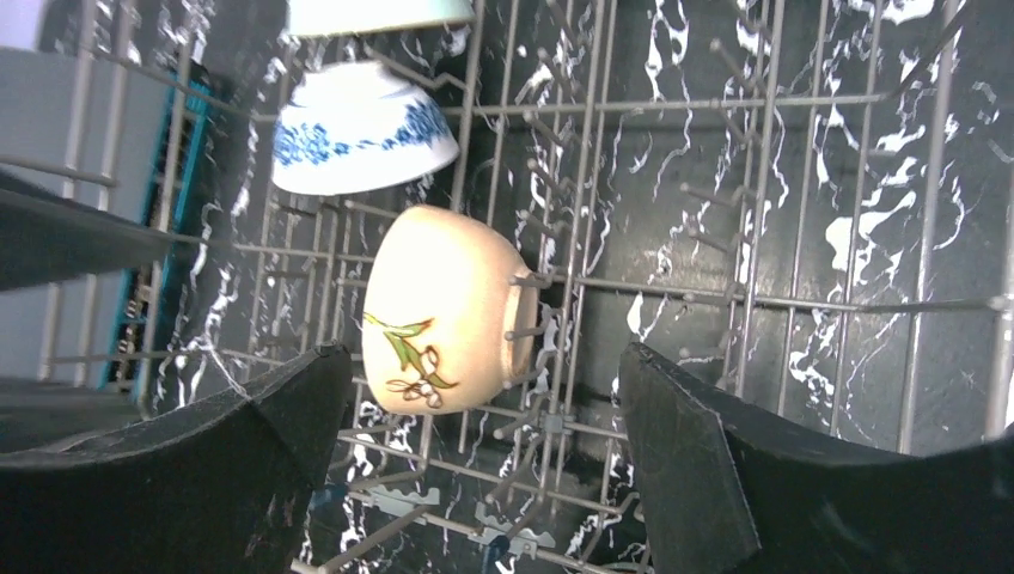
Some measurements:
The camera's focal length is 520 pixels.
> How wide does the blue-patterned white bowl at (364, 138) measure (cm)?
About 9.8 cm
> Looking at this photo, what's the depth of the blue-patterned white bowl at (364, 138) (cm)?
About 28.2 cm
